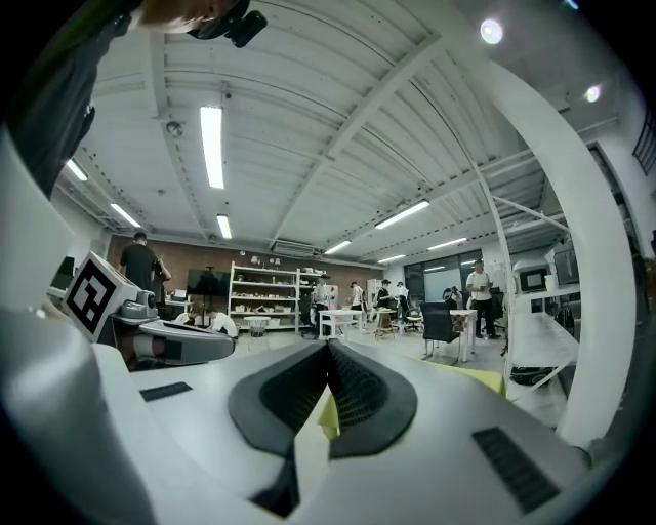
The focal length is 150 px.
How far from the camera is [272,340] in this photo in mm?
3399

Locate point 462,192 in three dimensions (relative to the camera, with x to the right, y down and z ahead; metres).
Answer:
(2.525, -1.358, 2.244)

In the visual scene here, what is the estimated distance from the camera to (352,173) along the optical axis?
217.9 centimetres

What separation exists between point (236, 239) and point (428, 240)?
6094mm

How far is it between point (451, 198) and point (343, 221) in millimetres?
2438

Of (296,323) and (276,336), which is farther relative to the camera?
(296,323)

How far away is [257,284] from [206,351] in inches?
176.09

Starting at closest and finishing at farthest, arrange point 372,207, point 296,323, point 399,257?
point 372,207 < point 296,323 < point 399,257

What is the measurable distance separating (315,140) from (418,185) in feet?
6.048

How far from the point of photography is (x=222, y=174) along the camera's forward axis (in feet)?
4.980

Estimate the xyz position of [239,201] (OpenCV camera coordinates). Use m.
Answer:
(-1.814, -1.261, 2.755)

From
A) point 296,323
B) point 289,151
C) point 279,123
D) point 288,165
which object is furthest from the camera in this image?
point 296,323

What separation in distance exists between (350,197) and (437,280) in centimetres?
422.1

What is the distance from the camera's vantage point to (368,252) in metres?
6.004

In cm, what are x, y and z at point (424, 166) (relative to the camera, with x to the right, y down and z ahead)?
(142.5, -145.3, 187.7)

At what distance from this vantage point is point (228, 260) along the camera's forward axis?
4314 mm

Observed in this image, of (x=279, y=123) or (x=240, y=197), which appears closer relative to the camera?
(x=279, y=123)

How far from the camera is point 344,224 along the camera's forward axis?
3874 mm

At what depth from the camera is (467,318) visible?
5.850 ft

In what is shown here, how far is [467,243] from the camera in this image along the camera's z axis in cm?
415.0

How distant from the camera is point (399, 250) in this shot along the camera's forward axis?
17.094 feet

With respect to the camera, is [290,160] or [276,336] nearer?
[290,160]

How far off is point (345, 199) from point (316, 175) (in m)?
1.034
